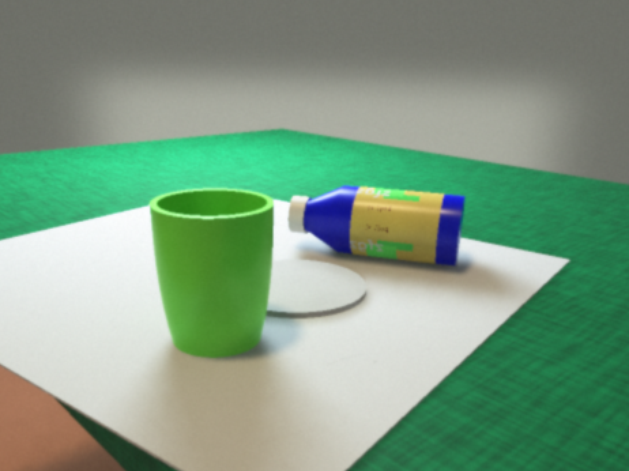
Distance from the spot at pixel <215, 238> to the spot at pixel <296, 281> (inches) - 5 inches
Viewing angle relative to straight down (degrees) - 73 deg
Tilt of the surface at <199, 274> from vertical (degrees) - 3 deg
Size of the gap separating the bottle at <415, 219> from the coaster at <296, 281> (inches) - 1 inch
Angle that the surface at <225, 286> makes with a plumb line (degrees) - 4 deg
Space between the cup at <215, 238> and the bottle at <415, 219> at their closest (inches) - 5 inches
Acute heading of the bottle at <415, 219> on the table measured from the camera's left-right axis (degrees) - 16 deg
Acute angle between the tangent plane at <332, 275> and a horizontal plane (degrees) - 0 deg
